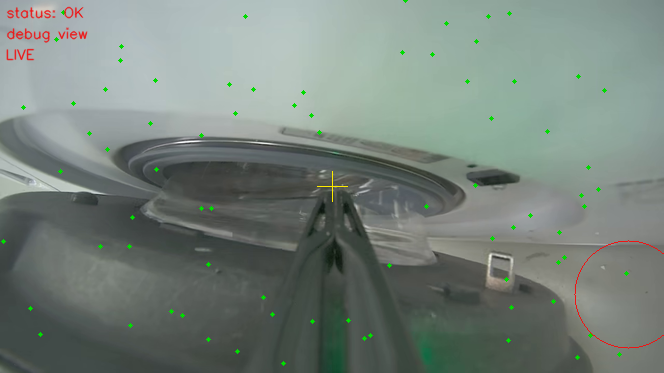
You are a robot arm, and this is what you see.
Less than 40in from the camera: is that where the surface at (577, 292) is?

yes

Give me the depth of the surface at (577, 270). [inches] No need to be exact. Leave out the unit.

18

